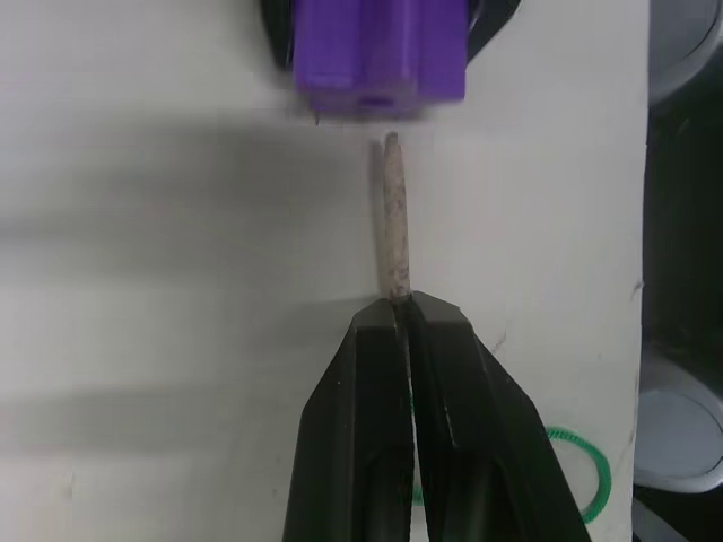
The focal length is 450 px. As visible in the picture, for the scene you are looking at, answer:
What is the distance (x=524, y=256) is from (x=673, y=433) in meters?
0.243

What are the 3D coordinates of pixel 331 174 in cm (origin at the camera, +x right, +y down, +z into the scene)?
(-0.7, -2.2, 10.3)

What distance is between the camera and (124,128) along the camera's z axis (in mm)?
97

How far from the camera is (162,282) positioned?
101 millimetres

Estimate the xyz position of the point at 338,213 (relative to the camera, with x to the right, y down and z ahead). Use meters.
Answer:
(-0.005, -0.013, 0.104)

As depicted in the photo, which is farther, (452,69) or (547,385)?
(547,385)

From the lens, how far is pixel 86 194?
9.7 centimetres

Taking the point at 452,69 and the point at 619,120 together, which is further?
the point at 619,120

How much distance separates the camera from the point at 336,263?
4.12 inches

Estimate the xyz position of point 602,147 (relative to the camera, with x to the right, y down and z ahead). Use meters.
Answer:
(0.060, -0.030, 0.110)

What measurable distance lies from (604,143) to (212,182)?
0.096 meters

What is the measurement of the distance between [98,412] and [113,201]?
4.8cm

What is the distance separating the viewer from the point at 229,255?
0.102 m

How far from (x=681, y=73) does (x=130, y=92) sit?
290 mm

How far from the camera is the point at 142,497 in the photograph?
10.3 centimetres

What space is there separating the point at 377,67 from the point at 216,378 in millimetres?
76

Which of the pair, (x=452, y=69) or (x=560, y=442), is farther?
(x=560, y=442)

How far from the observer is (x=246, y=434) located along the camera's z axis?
0.104 meters

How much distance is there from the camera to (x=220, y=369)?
0.103 metres

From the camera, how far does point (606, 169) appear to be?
4.32 inches
